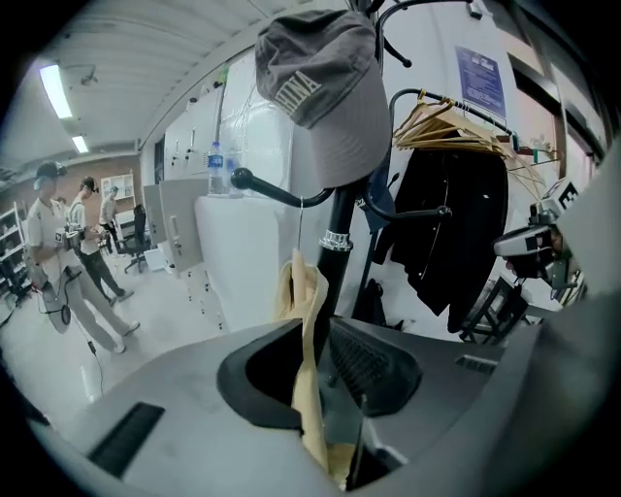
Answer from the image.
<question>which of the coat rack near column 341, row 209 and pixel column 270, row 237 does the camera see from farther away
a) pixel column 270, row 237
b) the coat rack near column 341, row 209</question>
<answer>a)</answer>
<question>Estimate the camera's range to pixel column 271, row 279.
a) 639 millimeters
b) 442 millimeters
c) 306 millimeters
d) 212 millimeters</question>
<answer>b)</answer>
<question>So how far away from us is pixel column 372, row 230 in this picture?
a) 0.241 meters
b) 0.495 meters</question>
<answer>b)</answer>
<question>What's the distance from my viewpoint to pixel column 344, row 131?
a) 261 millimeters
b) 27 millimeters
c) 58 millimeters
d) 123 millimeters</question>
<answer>d)</answer>
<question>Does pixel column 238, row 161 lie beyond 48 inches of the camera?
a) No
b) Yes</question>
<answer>a)</answer>
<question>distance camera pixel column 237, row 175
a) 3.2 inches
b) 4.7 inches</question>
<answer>b)</answer>
